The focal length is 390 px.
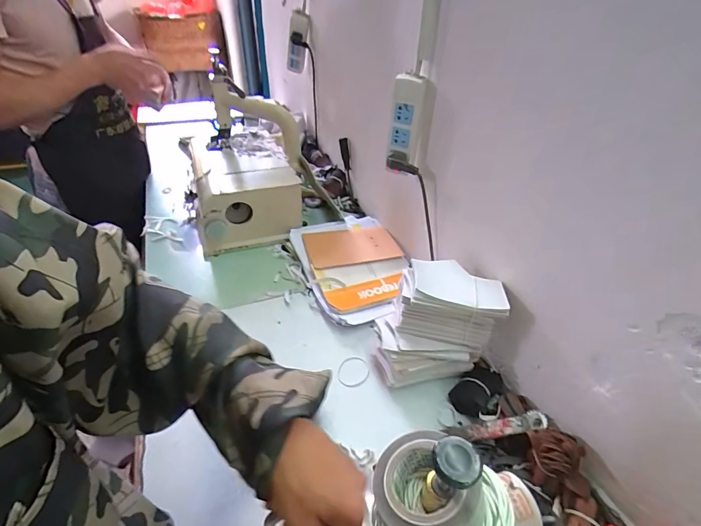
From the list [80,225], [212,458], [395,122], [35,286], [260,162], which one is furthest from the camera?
[260,162]

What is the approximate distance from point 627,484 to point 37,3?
1260 mm

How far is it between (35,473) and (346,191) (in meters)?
0.947

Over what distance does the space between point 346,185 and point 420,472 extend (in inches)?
37.82

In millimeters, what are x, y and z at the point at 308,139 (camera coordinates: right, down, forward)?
(-142, -419, 1307)

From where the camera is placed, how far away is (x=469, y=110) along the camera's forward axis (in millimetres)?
549

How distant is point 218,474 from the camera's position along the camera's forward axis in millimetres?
503

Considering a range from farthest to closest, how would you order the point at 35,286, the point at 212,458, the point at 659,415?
the point at 212,458 → the point at 659,415 → the point at 35,286

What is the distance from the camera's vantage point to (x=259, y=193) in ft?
2.690

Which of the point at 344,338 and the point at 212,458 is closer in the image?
the point at 212,458

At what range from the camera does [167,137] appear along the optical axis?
1.373 metres

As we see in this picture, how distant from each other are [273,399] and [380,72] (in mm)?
754

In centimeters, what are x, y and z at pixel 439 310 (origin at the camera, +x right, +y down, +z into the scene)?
(12.9, 6.8, 55.7)

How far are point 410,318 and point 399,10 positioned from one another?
48.4cm

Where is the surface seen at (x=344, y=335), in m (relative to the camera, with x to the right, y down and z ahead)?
(-0.011, 0.134, 0.713)

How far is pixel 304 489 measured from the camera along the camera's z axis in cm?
29.5

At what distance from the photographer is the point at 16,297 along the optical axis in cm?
24.2

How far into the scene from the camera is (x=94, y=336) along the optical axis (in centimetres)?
31.6

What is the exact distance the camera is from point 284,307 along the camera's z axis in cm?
75.9

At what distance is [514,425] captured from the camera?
0.542 meters

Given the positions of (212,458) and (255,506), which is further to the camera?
(212,458)

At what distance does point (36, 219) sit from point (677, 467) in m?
0.625

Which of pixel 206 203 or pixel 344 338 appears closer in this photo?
pixel 344 338
